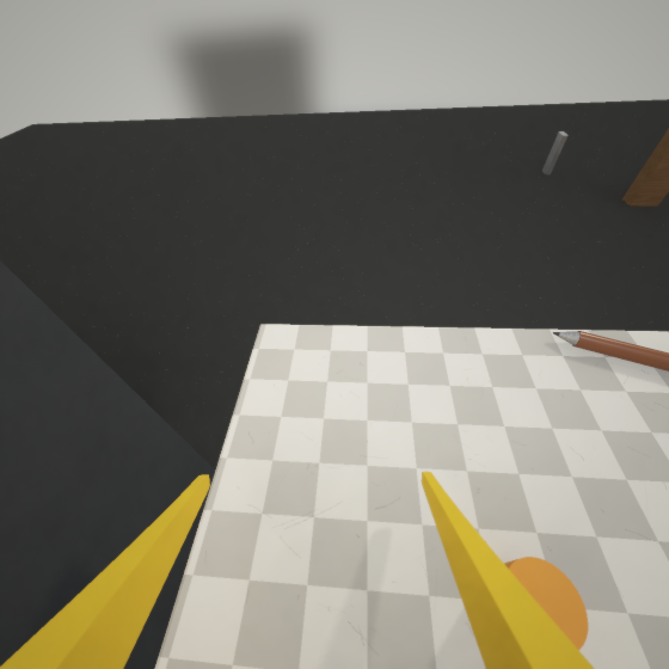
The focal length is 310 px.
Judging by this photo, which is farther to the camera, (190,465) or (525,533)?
(190,465)

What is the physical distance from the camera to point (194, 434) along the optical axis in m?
1.11

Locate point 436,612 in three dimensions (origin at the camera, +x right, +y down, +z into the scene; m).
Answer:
(0.043, 0.116, 0.130)

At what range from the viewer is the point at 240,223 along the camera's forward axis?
2068mm

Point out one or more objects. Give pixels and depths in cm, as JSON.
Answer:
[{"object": "marker", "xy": [617, 349], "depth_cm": 20.2}]

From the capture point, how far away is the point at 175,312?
1532 millimetres

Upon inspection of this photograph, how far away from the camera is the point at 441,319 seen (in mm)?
1413

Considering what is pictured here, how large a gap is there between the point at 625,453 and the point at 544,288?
5.333 ft

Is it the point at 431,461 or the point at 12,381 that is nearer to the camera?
the point at 431,461

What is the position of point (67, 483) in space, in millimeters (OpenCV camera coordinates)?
(-247, 137, 287)

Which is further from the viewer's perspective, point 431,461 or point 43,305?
point 43,305

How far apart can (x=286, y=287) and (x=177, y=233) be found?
96.7cm

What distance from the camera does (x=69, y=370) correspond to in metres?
0.29

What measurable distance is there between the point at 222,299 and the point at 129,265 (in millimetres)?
706

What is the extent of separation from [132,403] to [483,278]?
5.295 ft

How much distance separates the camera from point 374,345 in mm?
226

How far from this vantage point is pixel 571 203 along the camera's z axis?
2031 millimetres

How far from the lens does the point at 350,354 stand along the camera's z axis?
8.74 inches
